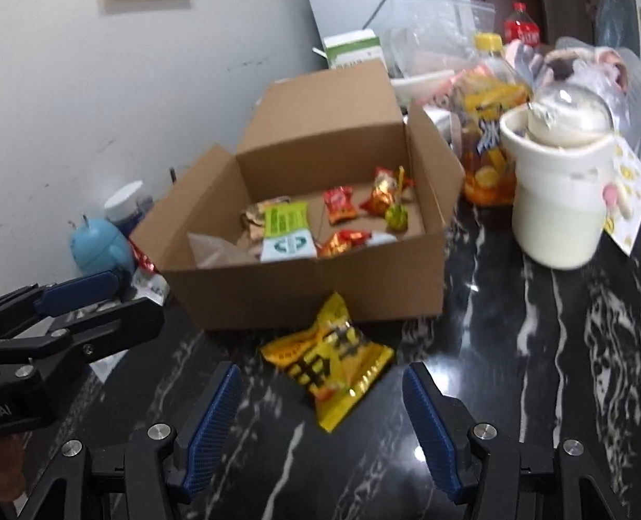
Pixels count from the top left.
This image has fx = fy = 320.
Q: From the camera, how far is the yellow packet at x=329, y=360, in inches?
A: 8.1 inches
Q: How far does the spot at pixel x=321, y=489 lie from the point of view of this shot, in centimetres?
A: 17.1 centimetres
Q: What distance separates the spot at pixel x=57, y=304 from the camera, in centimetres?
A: 14.5 centimetres
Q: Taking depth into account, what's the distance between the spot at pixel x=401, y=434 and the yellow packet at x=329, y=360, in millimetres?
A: 72 millimetres
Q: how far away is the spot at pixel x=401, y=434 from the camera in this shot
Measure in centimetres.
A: 18.7 centimetres
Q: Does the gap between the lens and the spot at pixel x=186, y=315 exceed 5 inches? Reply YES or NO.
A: YES
